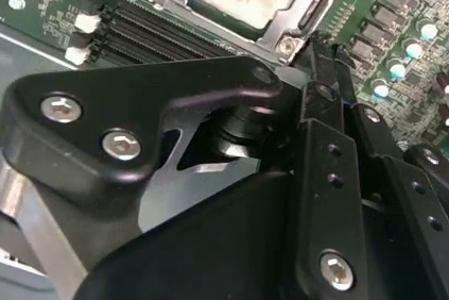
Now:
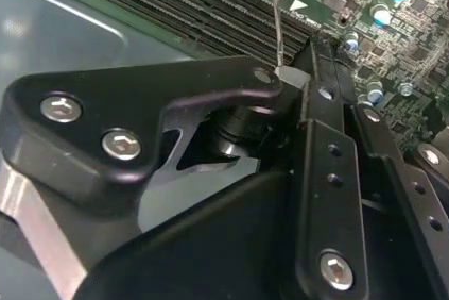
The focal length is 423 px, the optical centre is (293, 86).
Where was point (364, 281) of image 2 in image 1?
on the gripper
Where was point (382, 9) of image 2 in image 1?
[381, 83]
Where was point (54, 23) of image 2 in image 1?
hidden
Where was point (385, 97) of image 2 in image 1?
hidden
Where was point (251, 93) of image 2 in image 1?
on the gripper
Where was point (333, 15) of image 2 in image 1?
hidden
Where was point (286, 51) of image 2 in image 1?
hidden
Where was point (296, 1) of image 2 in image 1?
hidden
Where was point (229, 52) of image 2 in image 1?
hidden
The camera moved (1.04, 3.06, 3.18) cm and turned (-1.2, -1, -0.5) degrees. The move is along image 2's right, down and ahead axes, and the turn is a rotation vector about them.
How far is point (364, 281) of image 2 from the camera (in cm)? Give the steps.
In image 1: it moves with the camera, so can't triangulate
Estimated depth ≈ 6.3 cm
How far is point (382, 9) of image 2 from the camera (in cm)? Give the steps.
In image 1: (381, 83)
Lens distortion: small
Without the rotation = (381, 83) rotated by (1.2, 1, 0.5) degrees = (389, 75)
Disparity in y = 75 − 9 = 66 px
Pixels from centre = 75 − 86 = -11 px
Depth = (focal length × move down − pixels from centre × move ahead) ÷ disparity = (423 × 3.06 − (-11) × 3.18) ÷ 66 = (1294.38 − (-34.98)) ÷ 66 = 1329.36 ÷ 66 = 20.1 cm
